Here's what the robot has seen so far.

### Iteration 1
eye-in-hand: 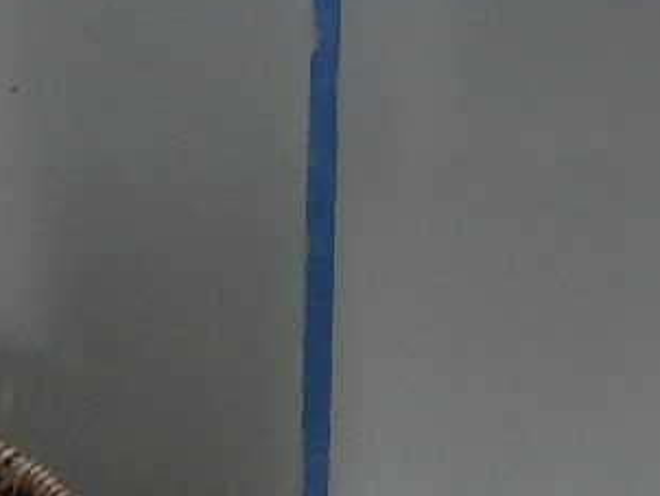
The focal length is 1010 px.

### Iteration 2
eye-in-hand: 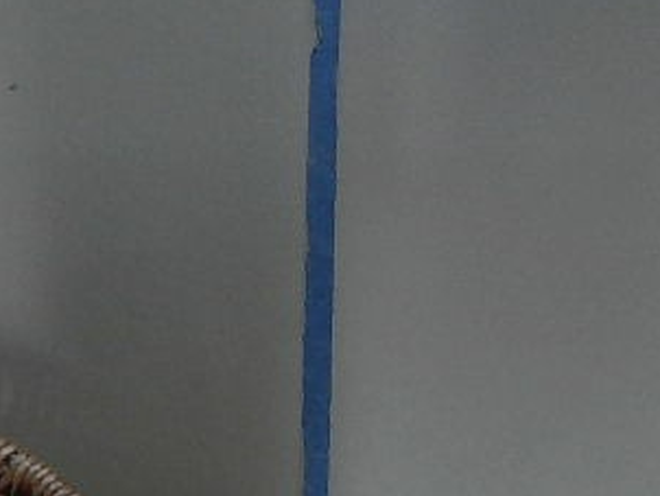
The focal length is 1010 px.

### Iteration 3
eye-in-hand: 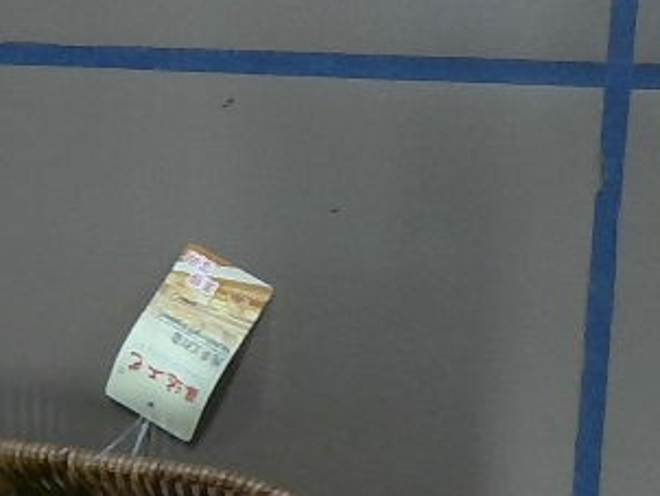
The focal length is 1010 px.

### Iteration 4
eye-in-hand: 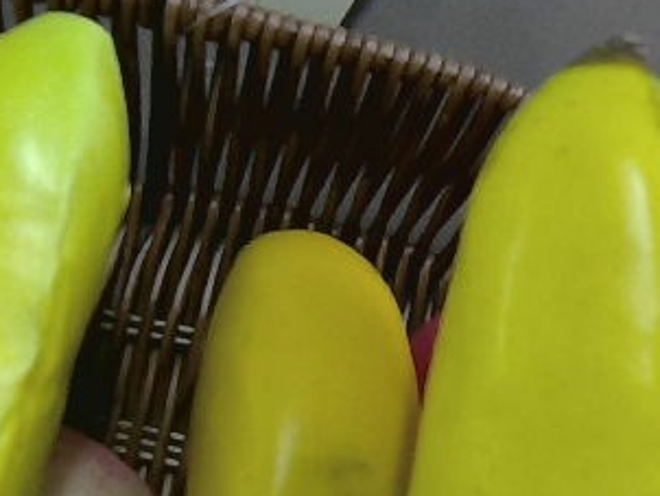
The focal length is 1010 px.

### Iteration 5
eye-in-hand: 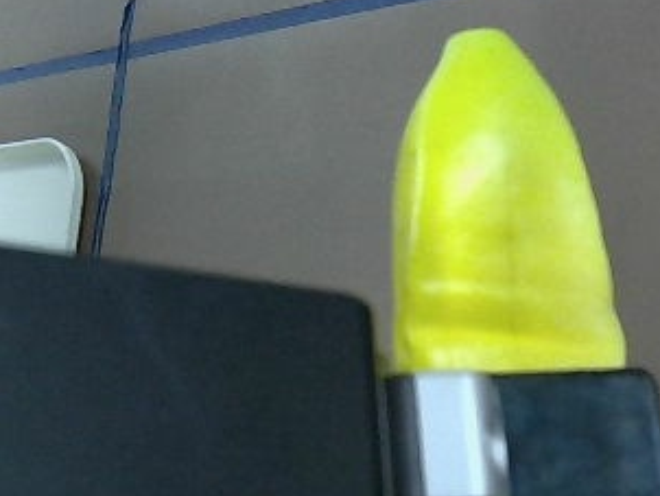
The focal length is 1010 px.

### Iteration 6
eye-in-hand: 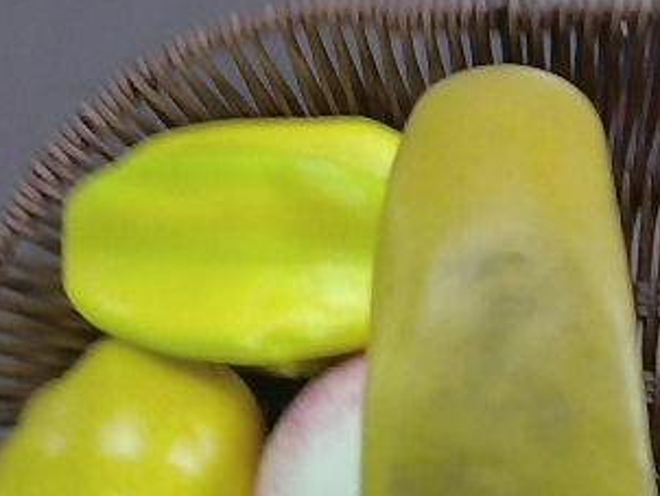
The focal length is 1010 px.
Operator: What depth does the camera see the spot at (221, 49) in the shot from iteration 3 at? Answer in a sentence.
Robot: The depth of the spot at (221, 49) in the shot from iteration 3 is 43.8 centimeters.
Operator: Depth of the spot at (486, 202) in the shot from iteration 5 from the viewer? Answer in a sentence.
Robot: Relative to the camera, the spot at (486, 202) in the shot from iteration 5 sits at a depth of 14.3 centimeters.
